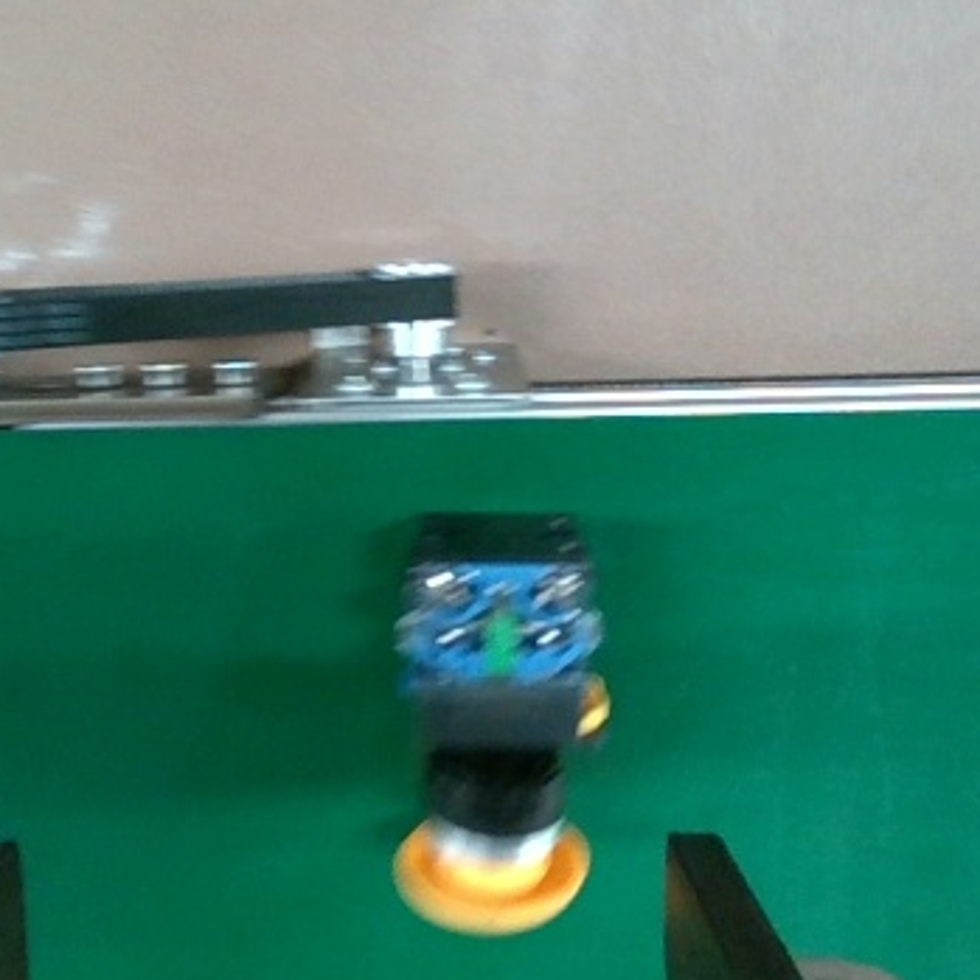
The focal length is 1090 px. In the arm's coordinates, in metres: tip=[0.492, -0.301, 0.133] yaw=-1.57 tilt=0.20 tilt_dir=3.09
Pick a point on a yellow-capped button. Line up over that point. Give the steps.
Yellow-capped button: at (495, 706)
Spot straight below the gripper: (373, 646)
Error right in the picture ~ 0.024 m
Error up in the picture ~ -0.001 m
Picture right, in the arm's axes = (cos(yaw), sin(yaw)) = (cos(-1.57), sin(-1.57)) = (0.001, -1.000)
Picture up, in the arm's axes = (-sin(yaw), cos(yaw)) = (1.000, 0.001)
Move = error right * picture right + error up * picture up = 0.024 * (0.001, -1.000) + (-0.001) * (1.000, 0.001) = (-0.001, -0.024) m
Target = tip + move = (0.492, -0.301) + (-0.001, -0.024) = (0.491, -0.325) m
Length of the move = sqrt((-0.001)**2 + (-0.024)**2) = 0.024 m
Lined up to begin with (within 0.02 m)? 0.024 >= 0.02, so no
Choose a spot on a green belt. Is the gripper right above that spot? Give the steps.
Green belt: at (972, 692)
Spot straight below the gripper: (373, 646)
Error right in the picture ~ 0.130 m
Error up in the picture ~ -0.013 m
Picture right, in the arm's axes = (cos(yaw), sin(yaw)) = (cos(-1.57), sin(-1.57)) = (0.001, -1.000)
Picture up, in the arm's axes = (-sin(yaw), cos(yaw)) = (1.000, 0.001)
Move = error right * picture right + error up * picture up = 0.130 * (0.001, -1.000) + (-0.013) * (1.000, 0.001) = (-0.013, -0.130) m
Target = tip + move = (0.492, -0.301) + (-0.013, -0.130) = (0.479, -0.431) m
Length of the move = sqrt((-0.013)**2 + (-0.130)**2) = 0.131 m
Lined up (within 0.02 m)? 0.131 >= 0.02, so no
